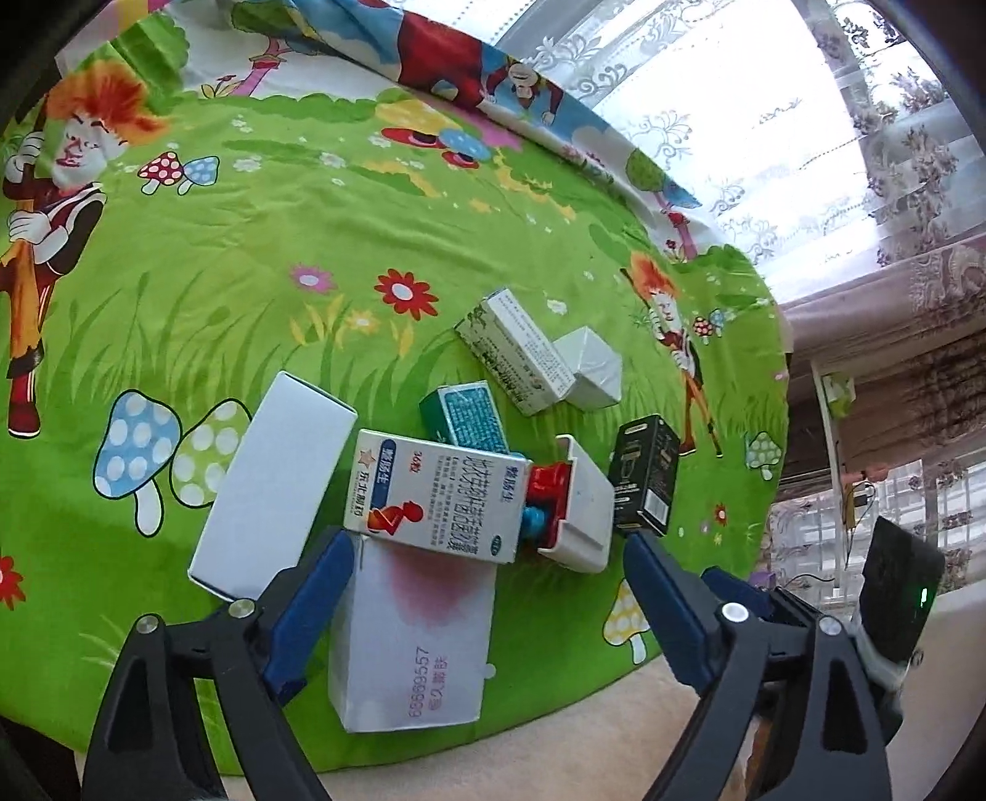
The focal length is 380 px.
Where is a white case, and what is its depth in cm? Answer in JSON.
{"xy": [583, 506], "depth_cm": 18.7}
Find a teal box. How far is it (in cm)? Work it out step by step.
Location: (466, 416)
Endpoints: (428, 434), (498, 413)
Span in pixels = sqrt((498 - 428)^2 + (434 - 413)^2) = 73 px
True span: about 3.7 cm
Depth = focal length * true span / span in pixels = 380 * 3.7 / 73 = 19.3 cm
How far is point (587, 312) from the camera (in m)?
0.31
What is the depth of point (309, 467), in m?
0.12
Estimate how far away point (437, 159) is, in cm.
26.4
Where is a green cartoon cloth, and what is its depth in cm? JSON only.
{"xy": [247, 259], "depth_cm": 16.4}
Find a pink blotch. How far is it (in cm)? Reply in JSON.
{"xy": [429, 588], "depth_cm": 14.6}
